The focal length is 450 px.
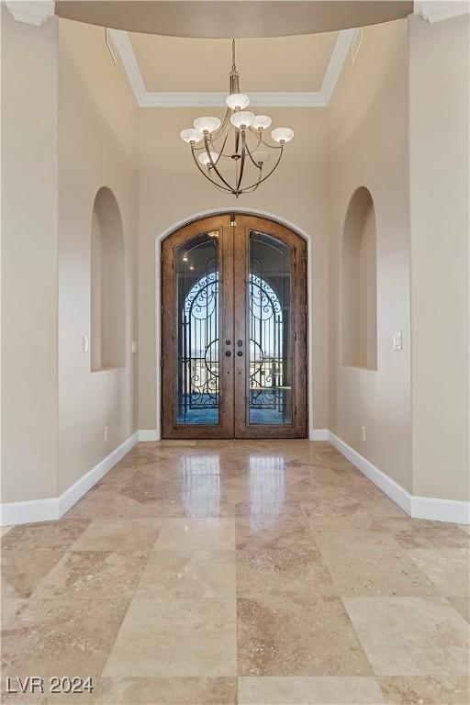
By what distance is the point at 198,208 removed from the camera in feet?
17.3

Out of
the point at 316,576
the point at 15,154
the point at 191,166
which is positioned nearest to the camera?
the point at 316,576

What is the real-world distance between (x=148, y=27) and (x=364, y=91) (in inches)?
76.4

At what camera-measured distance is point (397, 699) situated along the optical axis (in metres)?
1.35

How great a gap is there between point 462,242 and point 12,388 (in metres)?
2.91

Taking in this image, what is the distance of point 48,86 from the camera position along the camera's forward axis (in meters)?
2.86

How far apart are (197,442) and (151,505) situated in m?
2.10

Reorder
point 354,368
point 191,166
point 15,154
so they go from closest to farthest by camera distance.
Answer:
point 15,154, point 354,368, point 191,166

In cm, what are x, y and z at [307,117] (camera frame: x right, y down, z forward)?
(85, -274, 528)

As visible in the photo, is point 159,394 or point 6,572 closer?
point 6,572

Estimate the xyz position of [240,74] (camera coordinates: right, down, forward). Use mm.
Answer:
(53, -2903, 4742)

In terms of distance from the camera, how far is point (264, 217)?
5.34 metres

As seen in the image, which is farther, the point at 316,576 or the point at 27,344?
the point at 27,344

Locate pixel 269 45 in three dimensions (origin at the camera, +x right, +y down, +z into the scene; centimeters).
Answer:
(33, -291, 429)

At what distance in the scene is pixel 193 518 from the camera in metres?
2.85

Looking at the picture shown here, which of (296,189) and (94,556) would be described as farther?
(296,189)

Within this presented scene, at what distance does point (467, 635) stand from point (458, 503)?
4.13 ft

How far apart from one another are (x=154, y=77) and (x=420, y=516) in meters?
4.86

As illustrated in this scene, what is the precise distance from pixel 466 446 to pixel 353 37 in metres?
3.67

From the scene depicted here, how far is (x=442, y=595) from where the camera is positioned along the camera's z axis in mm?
1935

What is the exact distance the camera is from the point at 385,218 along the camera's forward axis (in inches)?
133

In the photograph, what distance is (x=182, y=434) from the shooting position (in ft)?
17.6

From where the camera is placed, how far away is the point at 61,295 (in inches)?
117
